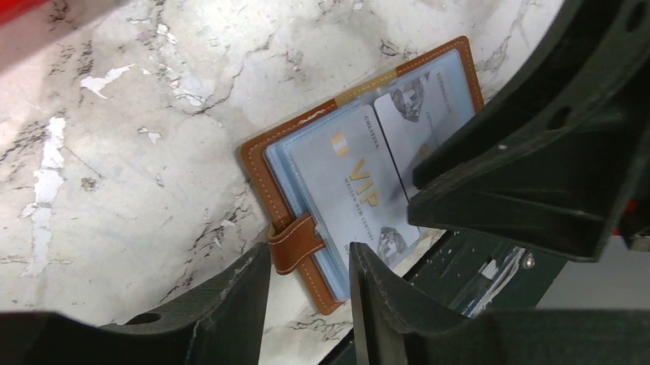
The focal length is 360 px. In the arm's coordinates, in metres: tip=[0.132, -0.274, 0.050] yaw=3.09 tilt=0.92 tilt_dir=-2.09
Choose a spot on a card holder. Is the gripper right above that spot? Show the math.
Card holder: at (297, 242)
Where the gripper would land: (284, 240)
Error right in the picture ≈ 0.007 m
Error up in the picture ≈ -0.002 m
Picture right, in the arm's axes = (cos(yaw), sin(yaw)) = (cos(3.09), sin(3.09)) = (-0.999, 0.052)
Picture up, in the arm's axes = (-sin(yaw), cos(yaw)) = (-0.052, -0.999)
Move = error right × picture right + error up × picture up = 0.007 × (-0.999, 0.052) + (-0.002) × (-0.052, -0.999) = (-0.007, 0.002) m
Target = tip + move = (0.132, -0.274) + (-0.007, 0.002) = (0.125, -0.272) m
Distance to move = √((-0.007)² + 0.002²) = 0.007 m
Lined up (within 0.02 m)? 0.007 < 0.02, so yes
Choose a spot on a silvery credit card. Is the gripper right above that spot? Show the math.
Silvery credit card: at (341, 158)
Where the gripper would land: (284, 240)
Error right in the picture ≈ 0.032 m
Error up in the picture ≈ 0.040 m
Picture right, in the arm's axes = (cos(yaw), sin(yaw)) = (cos(3.09), sin(3.09)) = (-0.999, 0.052)
Picture up, in the arm's axes = (-sin(yaw), cos(yaw)) = (-0.052, -0.999)
Move = error right × picture right + error up × picture up = 0.032 × (-0.999, 0.052) + 0.040 × (-0.052, -0.999) = (-0.034, -0.038) m
Target = tip + move = (0.132, -0.274) + (-0.034, -0.038) = (0.098, -0.312) m
Distance to move = √((-0.034)² + (-0.038)²) = 0.051 m
Lined up (within 0.02 m)? 0.051 ≥ 0.02, so no
